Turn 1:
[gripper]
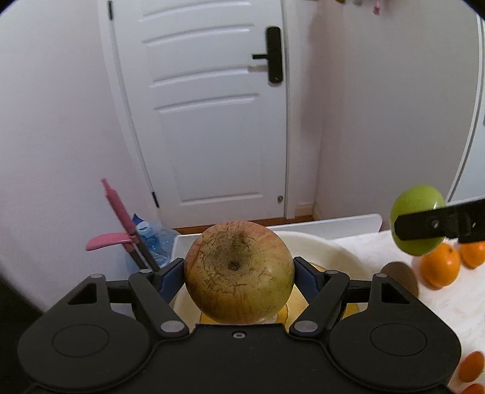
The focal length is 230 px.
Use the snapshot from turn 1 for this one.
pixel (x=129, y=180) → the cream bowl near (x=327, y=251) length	109.7 cm
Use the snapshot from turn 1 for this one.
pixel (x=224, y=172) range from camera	121.9 cm
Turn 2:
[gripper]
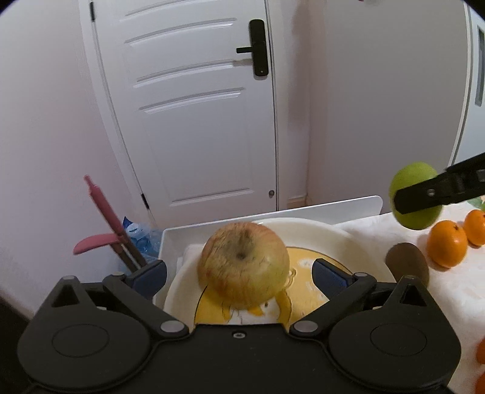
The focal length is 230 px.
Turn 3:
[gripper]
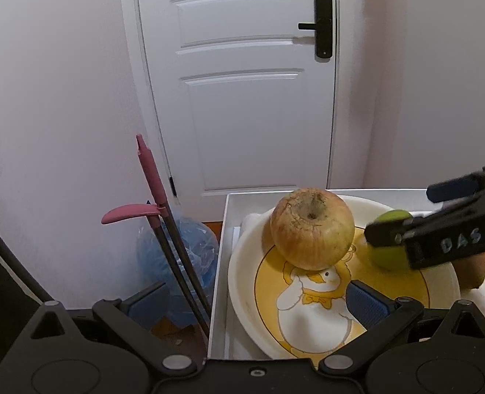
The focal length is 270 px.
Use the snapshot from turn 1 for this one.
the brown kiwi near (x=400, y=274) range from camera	19.4 cm
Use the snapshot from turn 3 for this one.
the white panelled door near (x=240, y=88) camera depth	106.9 cm
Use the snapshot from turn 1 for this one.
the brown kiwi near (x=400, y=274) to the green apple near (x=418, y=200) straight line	10.8 cm
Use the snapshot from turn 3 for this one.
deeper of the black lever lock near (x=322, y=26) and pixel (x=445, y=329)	the black lever lock near (x=322, y=26)
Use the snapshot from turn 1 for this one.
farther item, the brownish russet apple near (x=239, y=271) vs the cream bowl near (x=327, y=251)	the cream bowl
